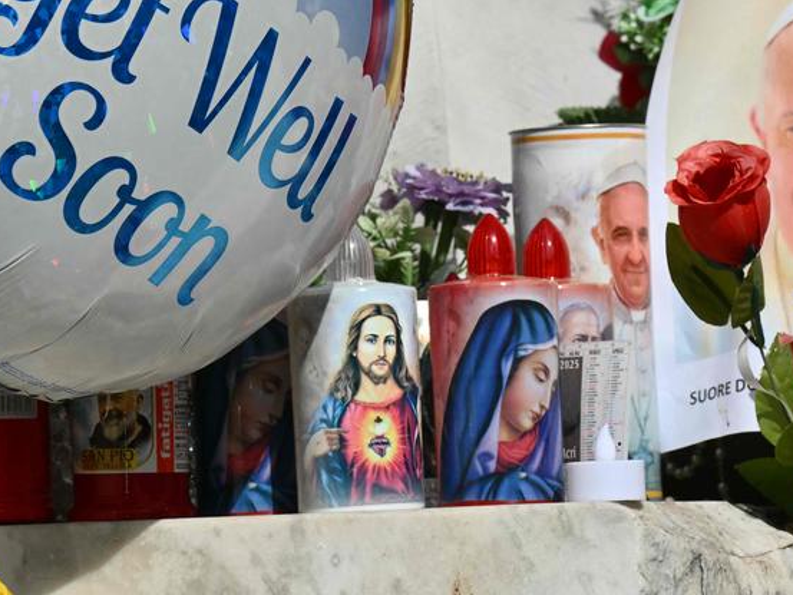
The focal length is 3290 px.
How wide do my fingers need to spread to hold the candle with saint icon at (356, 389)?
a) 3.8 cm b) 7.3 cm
b
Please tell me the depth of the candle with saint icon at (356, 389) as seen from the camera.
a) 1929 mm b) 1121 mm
a
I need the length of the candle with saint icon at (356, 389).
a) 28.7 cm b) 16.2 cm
b
